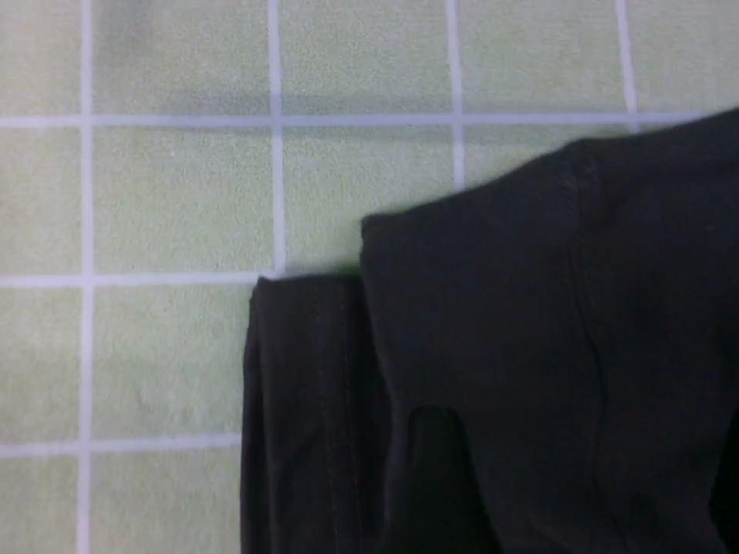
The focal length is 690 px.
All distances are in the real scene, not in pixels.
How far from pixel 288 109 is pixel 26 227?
0.231 ft

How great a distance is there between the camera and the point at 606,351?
18.0cm

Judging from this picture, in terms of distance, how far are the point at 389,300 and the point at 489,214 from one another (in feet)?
0.113

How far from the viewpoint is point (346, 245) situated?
17.6 cm

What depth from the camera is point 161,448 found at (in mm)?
164

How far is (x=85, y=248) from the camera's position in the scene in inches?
6.54

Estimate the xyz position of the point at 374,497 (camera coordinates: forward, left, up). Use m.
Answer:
(0.164, -0.001, -0.052)

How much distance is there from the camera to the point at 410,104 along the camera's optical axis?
182 mm

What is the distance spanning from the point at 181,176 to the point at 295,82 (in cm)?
3.8

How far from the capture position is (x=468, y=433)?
0.560 ft

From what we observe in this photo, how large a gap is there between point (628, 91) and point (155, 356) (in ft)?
0.461

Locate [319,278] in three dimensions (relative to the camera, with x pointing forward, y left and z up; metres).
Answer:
(0.169, 0.012, 0.000)

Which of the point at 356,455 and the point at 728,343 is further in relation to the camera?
the point at 728,343

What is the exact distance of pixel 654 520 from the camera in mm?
174

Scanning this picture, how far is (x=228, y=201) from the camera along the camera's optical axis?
17.3cm

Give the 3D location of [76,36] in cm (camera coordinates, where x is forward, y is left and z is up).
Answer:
(17.1, 7.3, 6.0)

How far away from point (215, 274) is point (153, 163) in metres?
0.032

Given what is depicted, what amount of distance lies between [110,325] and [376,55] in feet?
0.316

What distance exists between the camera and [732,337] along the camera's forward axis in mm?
185
